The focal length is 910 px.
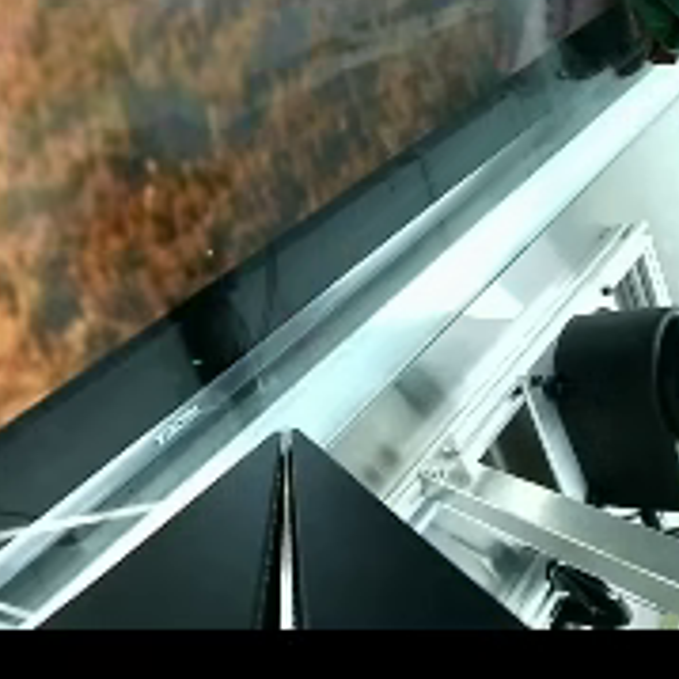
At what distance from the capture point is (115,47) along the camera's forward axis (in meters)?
0.40

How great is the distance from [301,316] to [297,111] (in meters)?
0.11

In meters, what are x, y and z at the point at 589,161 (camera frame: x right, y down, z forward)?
(0.197, -0.141, 0.731)

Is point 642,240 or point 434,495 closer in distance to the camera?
point 434,495

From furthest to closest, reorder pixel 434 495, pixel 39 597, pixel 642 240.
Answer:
pixel 642 240 → pixel 434 495 → pixel 39 597

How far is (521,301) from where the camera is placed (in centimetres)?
64.3

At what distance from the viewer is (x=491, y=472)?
0.51m

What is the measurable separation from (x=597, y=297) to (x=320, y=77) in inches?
11.50

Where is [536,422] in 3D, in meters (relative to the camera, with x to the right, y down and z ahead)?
(0.130, 0.055, 0.613)

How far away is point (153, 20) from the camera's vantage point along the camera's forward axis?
1.373 ft

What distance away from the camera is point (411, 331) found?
1.801ft

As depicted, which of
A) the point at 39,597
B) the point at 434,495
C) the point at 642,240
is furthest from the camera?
the point at 642,240

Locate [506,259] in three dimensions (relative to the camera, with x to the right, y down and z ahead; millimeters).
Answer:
(114, -55, 630)

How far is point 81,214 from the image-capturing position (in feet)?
1.28

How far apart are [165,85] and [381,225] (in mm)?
173

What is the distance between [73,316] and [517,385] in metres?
0.32

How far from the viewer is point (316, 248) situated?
0.51m

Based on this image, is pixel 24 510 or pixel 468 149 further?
pixel 468 149

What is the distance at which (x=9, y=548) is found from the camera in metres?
0.36

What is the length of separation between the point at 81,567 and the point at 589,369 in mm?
366

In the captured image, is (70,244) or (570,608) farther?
(570,608)

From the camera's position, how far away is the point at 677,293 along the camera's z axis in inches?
33.16

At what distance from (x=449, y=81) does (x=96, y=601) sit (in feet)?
1.78
